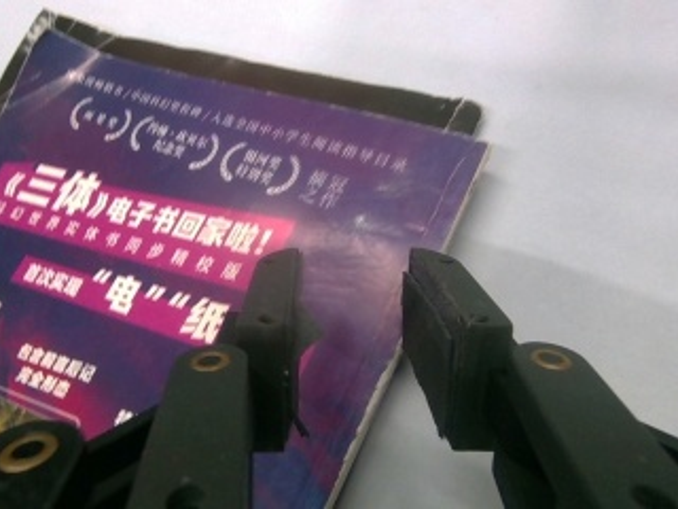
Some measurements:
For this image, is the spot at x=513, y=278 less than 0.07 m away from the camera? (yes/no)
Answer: no
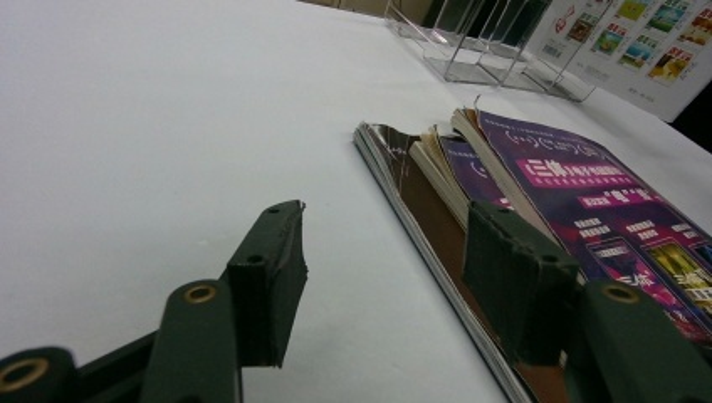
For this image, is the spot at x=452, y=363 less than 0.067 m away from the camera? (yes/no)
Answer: no
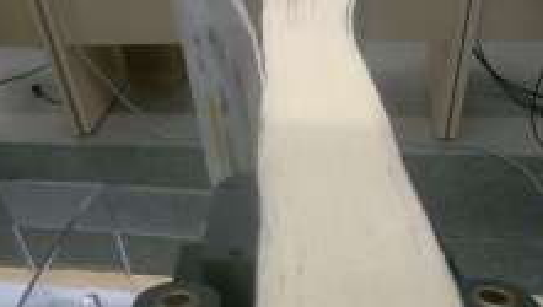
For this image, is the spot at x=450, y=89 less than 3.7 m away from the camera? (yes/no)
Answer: yes
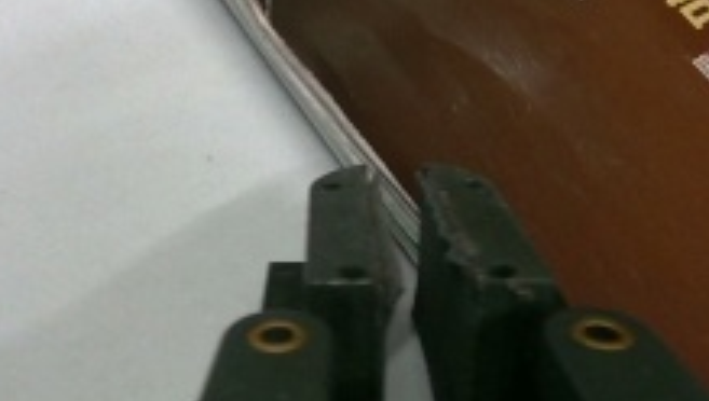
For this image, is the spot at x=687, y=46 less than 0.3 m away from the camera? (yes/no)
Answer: yes
